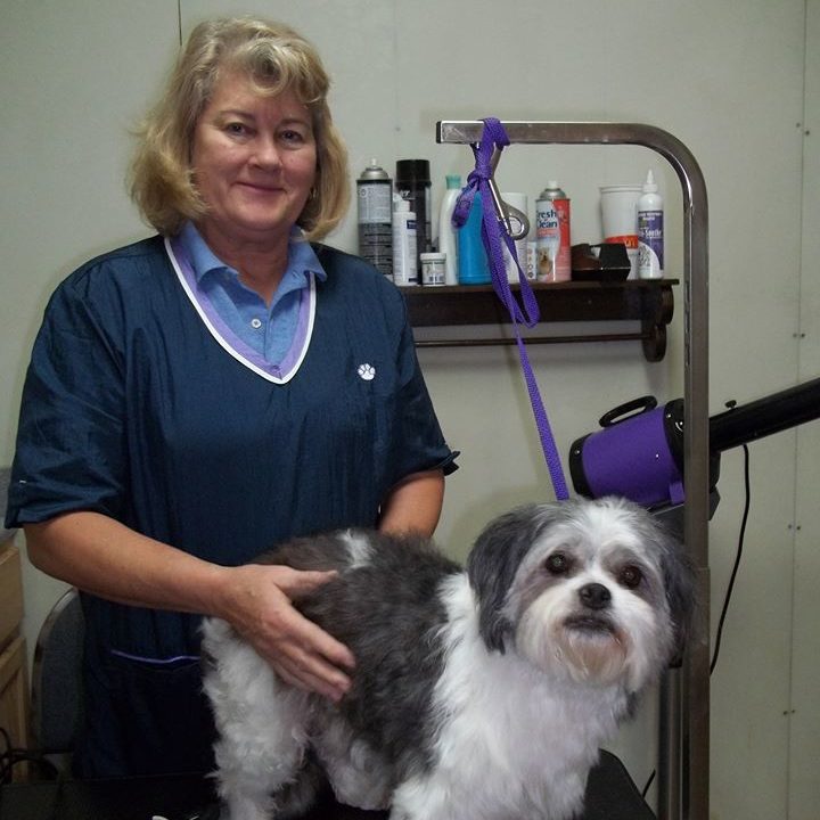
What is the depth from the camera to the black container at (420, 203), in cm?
229.5
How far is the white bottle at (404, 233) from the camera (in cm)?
226.6
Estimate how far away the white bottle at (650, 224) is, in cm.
233.4
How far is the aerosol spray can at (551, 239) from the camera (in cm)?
231.8
